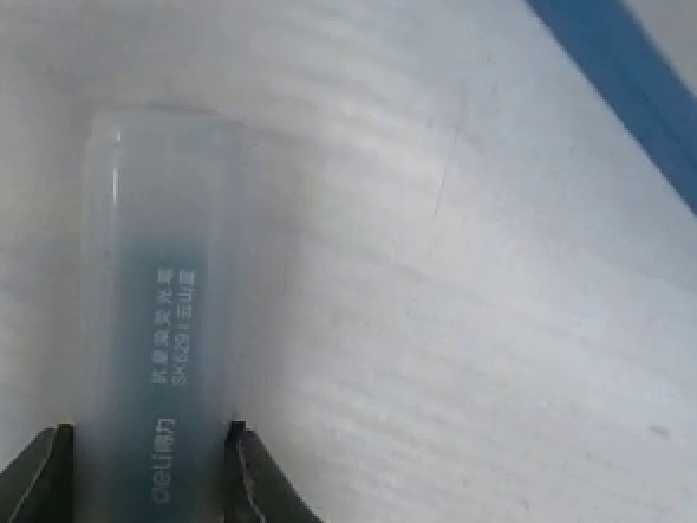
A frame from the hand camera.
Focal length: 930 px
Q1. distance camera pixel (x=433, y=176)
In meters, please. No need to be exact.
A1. about 0.15 meters

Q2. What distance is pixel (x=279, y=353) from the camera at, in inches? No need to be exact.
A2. about 6 inches

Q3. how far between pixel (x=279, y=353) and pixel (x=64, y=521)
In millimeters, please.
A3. about 45 millimeters

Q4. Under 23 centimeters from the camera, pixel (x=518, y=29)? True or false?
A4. true

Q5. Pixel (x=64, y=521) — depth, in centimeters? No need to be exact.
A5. about 12 centimeters

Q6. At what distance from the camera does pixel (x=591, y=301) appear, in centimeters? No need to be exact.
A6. about 16 centimeters

